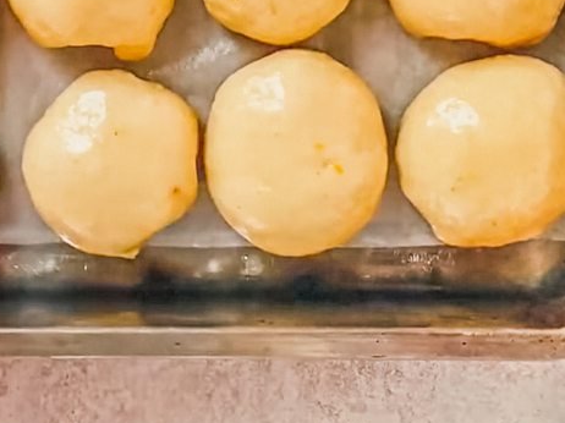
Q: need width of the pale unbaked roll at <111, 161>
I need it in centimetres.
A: My estimate is 5.8 centimetres.
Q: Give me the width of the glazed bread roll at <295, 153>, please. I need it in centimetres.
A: Around 6.0 centimetres, I'd say.
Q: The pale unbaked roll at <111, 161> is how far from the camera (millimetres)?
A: It's roughly 700 millimetres from the lens.
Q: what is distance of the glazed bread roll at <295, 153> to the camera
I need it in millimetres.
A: Maybe 699 millimetres.
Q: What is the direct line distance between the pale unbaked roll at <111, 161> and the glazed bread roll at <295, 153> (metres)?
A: About 0.060 metres apart.
